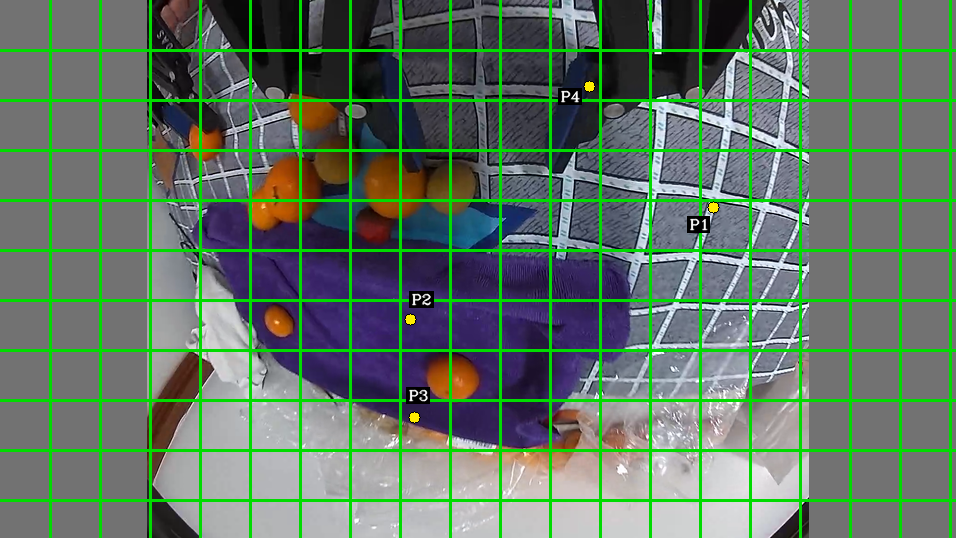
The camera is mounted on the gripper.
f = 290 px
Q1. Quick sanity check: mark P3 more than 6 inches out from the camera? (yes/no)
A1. yes

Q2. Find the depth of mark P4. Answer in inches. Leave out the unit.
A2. 2.4

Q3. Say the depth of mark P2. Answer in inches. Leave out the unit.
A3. 8.3

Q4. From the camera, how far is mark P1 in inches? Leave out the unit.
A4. 4.5

